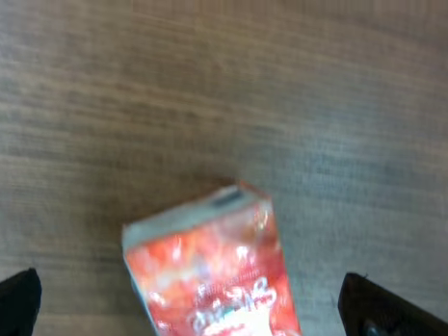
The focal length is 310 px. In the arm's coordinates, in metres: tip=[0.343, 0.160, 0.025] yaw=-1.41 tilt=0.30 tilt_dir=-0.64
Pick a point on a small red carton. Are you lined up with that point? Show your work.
Small red carton: pixel (207, 265)
Going straight down, the gripper lands at: (187, 282)
Gap right in the picture ~ 0.007 m
Gap up in the picture ~ 0.005 m
Picture right, in the arm's axes = (cos(yaw), sin(yaw)) = (cos(-1.41), sin(-1.41)) = (0.160, -0.987)
Picture up, in the arm's axes = (-sin(yaw), cos(yaw)) = (0.987, 0.160)
Move = gap right * picture right + gap up * picture up = 0.007 * (0.160, -0.987) + 0.005 * (0.987, 0.160) = (0.006, -0.006) m
New position = tip + move = (0.343, 0.160) + (0.006, -0.006) = (0.349, 0.154) m
Length of the move = sqrt(0.006**2 + (-0.006)**2) = 0.008 m
Lined up (within 0.02 m)? 0.008 < 0.02, so yes
